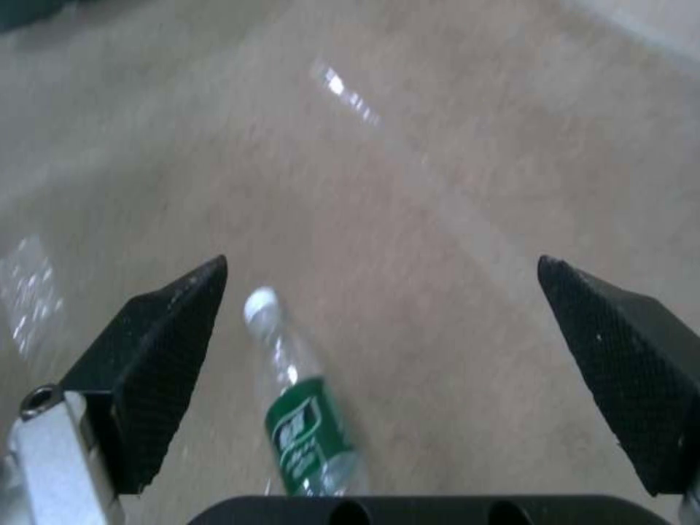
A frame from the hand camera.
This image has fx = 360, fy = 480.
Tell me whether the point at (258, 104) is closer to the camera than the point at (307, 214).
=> No.
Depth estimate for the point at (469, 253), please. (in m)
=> 0.392 m.
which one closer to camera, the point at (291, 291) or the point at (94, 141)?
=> The point at (291, 291).
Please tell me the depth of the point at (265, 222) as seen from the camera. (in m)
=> 0.413 m.
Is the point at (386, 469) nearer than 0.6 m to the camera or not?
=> Yes.
